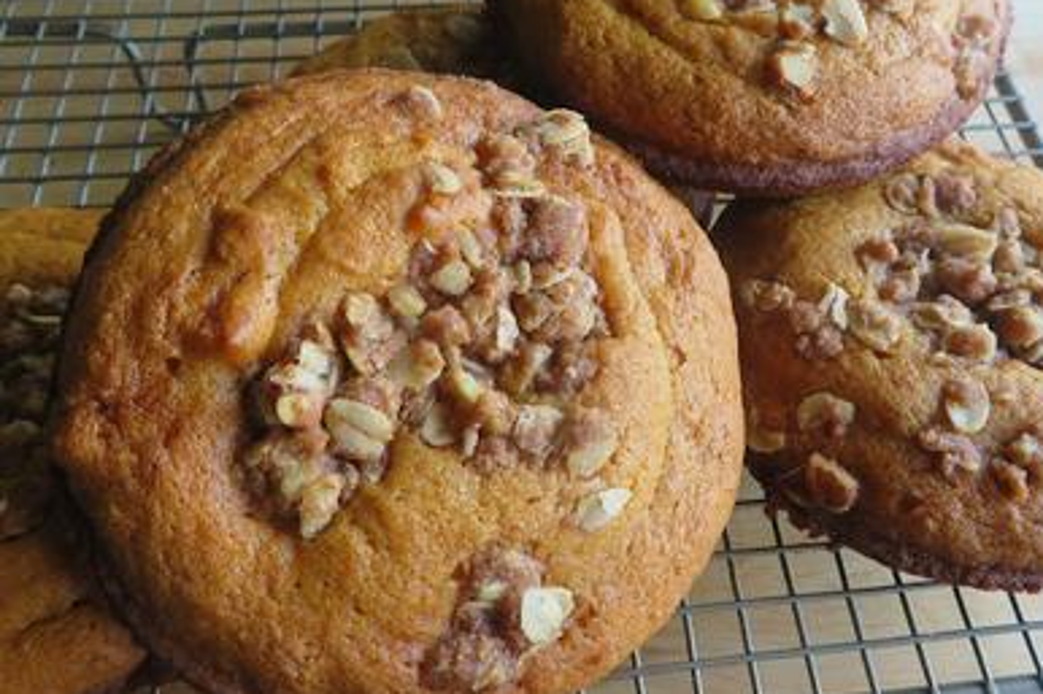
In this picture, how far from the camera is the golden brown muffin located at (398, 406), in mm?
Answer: Approximately 255 millimeters.
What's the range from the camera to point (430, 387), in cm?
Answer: About 25.7 centimeters.
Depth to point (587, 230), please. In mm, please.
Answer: The camera is 272 millimeters from point (587, 230).
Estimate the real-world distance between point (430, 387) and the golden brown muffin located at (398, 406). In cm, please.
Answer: About 0.6 centimeters, straight-line.
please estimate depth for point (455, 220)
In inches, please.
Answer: Depth: 10.5 inches.
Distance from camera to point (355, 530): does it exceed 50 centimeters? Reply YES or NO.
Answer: NO
